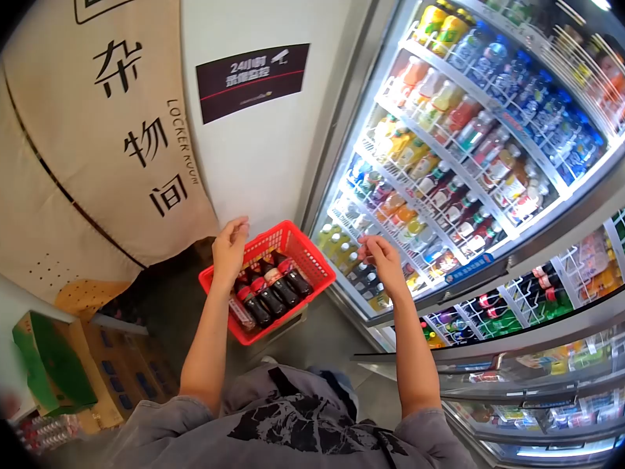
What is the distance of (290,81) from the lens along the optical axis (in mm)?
552

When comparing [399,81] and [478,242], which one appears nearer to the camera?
[399,81]

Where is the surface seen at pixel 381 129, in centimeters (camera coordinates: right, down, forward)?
(27.9, -43.1, 89.1)

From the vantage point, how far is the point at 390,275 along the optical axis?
44.4cm

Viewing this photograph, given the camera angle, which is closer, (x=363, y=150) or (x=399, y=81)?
(x=399, y=81)

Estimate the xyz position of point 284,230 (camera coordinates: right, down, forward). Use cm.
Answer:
(-10.5, -1.5, 92.2)

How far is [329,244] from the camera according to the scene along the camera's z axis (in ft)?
4.82

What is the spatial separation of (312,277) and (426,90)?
827 millimetres

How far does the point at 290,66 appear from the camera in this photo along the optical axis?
0.51m

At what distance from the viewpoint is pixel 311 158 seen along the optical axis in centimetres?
92.4

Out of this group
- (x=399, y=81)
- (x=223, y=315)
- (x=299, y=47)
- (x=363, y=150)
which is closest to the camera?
(x=223, y=315)

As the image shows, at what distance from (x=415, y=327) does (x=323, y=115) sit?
2.258ft

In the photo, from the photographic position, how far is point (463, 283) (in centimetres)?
64.8

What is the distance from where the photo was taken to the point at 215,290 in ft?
1.35

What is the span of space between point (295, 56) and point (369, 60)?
0.20 meters

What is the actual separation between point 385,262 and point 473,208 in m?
0.52

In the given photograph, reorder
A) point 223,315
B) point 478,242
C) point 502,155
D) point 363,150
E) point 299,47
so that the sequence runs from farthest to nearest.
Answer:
point 363,150, point 478,242, point 502,155, point 299,47, point 223,315

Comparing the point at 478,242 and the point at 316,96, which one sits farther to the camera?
the point at 478,242

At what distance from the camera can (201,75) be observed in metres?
0.38

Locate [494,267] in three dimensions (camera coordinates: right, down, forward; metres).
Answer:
(0.500, 0.094, 0.521)

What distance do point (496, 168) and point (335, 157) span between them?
567 millimetres

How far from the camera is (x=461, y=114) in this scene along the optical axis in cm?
59.6

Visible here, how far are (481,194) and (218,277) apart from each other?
764 mm
